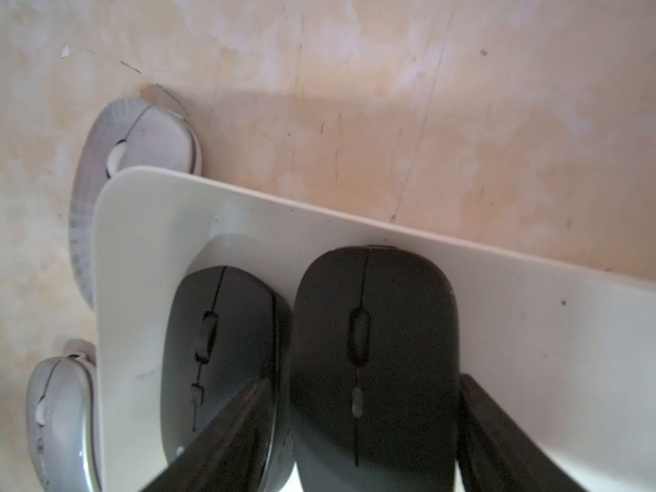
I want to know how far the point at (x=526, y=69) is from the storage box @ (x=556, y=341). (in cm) Around 8 cm.
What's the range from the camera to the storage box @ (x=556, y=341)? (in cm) Around 8 cm.
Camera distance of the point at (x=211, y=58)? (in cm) Around 12 cm.
